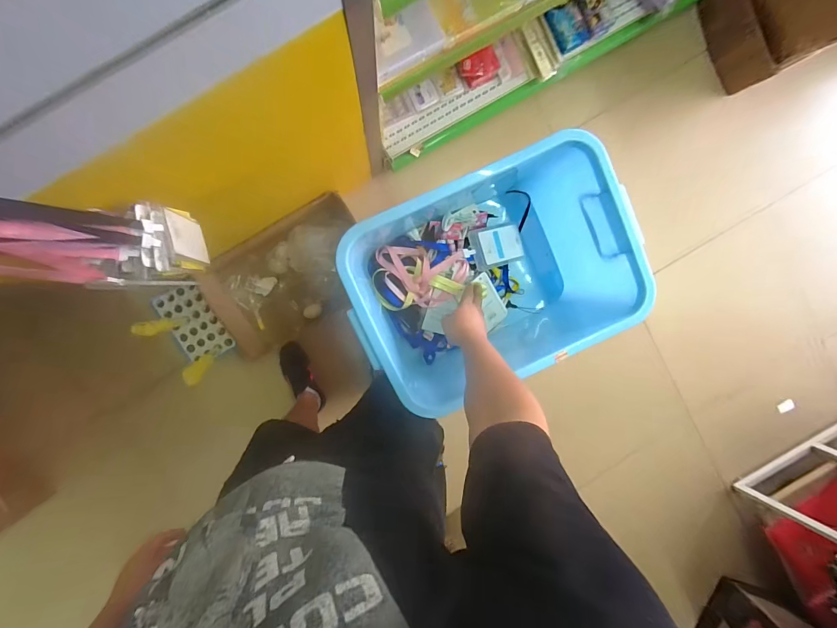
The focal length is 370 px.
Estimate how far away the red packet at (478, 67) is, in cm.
105.7
